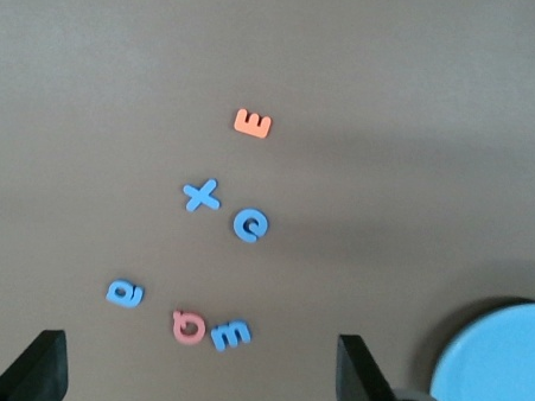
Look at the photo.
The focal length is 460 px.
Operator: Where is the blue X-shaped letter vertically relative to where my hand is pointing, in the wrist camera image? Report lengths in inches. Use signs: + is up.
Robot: 1.0
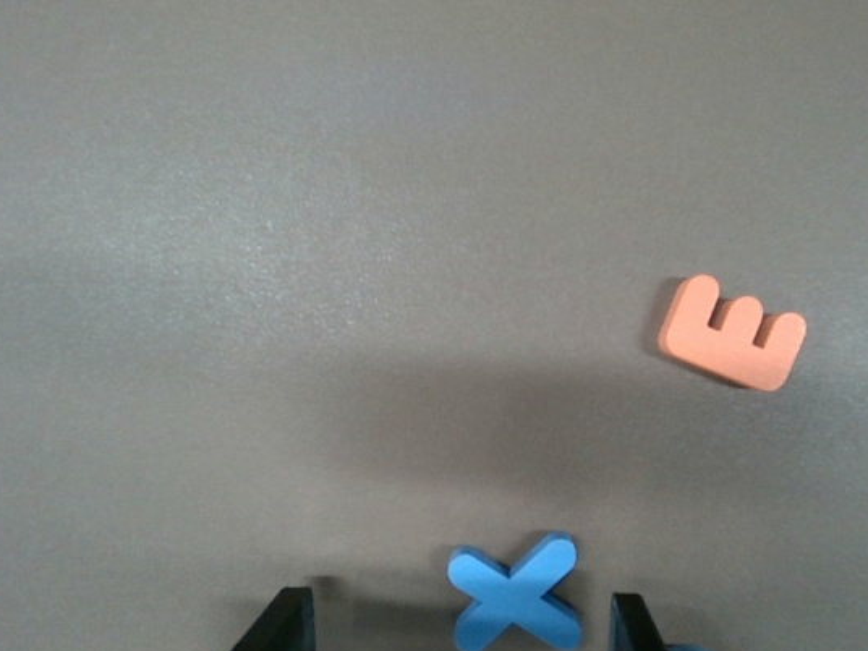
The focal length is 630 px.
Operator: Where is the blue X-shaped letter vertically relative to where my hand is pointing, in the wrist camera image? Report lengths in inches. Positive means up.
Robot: 0.5
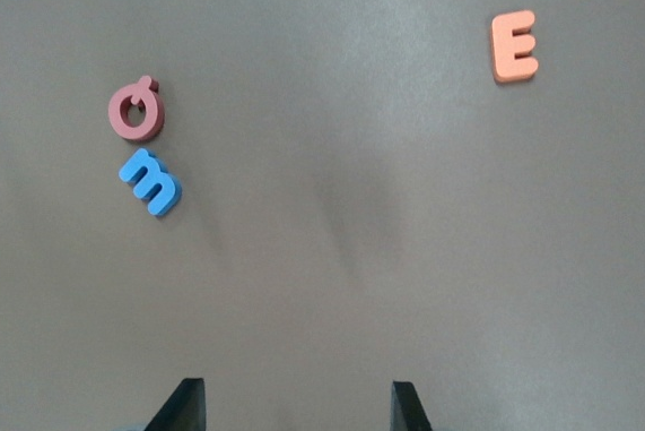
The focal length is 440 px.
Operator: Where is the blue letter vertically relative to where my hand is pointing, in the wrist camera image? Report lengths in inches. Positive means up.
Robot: 3.8
